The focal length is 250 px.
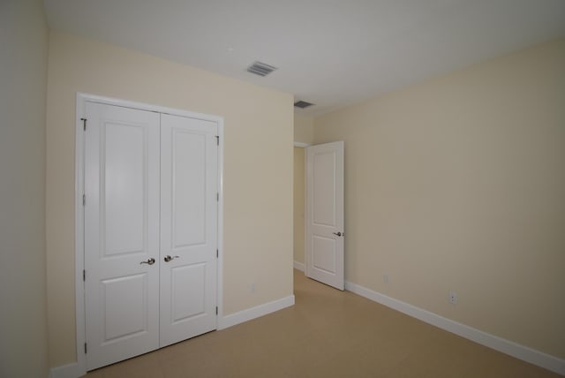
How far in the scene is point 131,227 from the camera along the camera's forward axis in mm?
2402

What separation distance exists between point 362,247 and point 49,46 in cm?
421

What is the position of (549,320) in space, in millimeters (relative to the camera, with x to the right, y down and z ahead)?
(2389, 1173, 2262)

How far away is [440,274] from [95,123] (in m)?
3.95

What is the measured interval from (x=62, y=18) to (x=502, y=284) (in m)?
4.56

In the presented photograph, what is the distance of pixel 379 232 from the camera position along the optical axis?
3.71 metres

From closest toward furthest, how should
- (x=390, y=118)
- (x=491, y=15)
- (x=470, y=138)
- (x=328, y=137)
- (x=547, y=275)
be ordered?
(x=491, y=15)
(x=547, y=275)
(x=470, y=138)
(x=390, y=118)
(x=328, y=137)

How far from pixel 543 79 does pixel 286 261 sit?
330 cm

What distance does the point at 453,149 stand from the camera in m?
2.91

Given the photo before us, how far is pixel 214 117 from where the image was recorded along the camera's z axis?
2873 millimetres

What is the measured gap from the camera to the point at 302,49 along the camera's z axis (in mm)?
2424

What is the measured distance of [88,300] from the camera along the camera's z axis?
220 cm

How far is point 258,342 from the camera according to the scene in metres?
2.65

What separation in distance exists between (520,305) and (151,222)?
12.0 ft

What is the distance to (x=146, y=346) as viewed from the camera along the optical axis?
2453 mm

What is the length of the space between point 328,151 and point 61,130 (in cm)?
335

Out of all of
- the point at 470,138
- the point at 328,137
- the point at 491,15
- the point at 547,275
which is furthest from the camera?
the point at 328,137

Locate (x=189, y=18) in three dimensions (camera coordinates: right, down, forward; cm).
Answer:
(-74, -134, 200)

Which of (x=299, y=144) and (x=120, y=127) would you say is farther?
(x=299, y=144)

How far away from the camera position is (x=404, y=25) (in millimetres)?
2061

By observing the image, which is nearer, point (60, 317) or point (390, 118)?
point (60, 317)

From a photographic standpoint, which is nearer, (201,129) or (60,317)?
(60,317)

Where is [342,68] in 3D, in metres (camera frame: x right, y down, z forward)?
(0.67, -1.33, 2.80)
